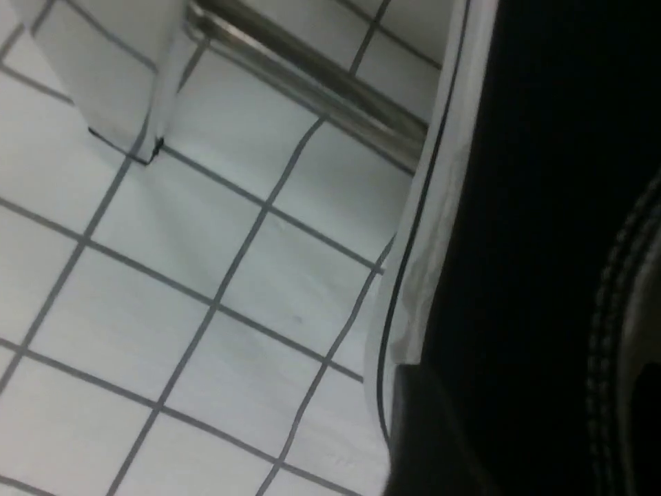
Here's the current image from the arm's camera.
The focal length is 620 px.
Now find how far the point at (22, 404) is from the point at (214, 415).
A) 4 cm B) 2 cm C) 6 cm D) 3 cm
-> C)
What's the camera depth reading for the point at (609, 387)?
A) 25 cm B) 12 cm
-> B)
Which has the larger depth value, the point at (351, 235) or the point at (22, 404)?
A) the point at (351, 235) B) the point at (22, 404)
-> A)
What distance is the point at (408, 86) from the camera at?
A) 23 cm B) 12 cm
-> A)
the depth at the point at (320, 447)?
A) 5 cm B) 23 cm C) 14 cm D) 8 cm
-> B)
